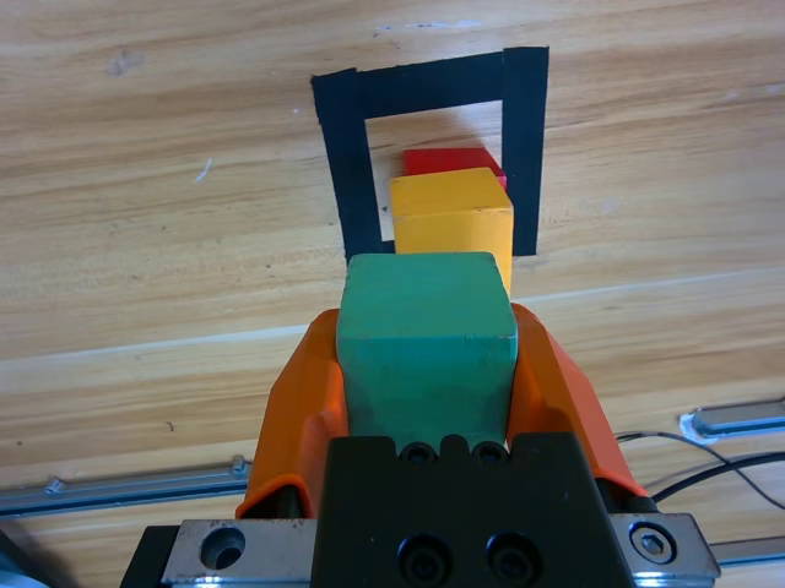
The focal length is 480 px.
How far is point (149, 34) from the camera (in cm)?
19.5
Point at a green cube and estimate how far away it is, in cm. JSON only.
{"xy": [426, 338], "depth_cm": 10.8}
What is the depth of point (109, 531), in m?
0.38
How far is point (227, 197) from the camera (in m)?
0.23
